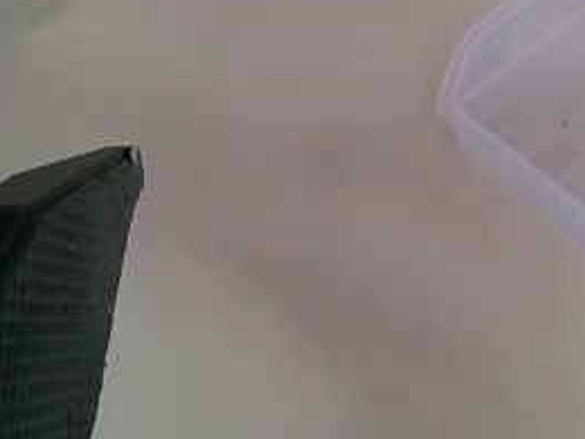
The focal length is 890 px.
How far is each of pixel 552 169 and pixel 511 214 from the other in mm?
22

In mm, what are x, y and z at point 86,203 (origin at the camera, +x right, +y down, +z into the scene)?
(-20, -2, 88)

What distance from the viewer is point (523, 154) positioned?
291mm

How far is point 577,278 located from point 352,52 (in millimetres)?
120

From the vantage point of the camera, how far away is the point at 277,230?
0.947 feet

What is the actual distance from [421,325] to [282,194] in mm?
66

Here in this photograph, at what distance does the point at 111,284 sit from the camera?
96 millimetres

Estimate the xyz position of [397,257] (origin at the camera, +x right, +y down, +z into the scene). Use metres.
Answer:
(0.033, 0.012, 0.277)

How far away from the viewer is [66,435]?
0.271 ft

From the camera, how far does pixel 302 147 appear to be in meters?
0.306

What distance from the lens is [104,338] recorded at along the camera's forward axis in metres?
0.093

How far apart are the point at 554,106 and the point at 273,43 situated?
0.108 m

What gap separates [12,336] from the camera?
0.072m

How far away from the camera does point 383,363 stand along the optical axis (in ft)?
0.845

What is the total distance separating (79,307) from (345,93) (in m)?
0.241

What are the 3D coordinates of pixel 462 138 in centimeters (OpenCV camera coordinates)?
(5.7, -2.7, 29.5)

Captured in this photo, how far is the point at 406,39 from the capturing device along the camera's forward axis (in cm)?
32.8
